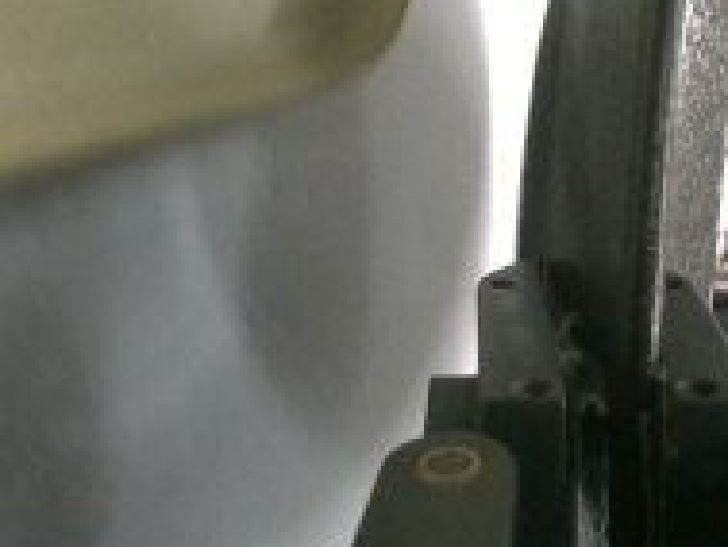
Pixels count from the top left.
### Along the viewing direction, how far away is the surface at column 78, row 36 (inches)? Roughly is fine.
5 in

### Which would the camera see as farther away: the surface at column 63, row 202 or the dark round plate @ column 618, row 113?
the surface at column 63, row 202

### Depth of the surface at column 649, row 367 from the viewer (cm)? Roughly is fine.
8 cm

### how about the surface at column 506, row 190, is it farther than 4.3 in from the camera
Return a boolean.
true

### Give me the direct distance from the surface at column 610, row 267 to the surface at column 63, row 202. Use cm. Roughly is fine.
7 cm

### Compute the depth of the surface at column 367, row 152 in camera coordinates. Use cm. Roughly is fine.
18 cm

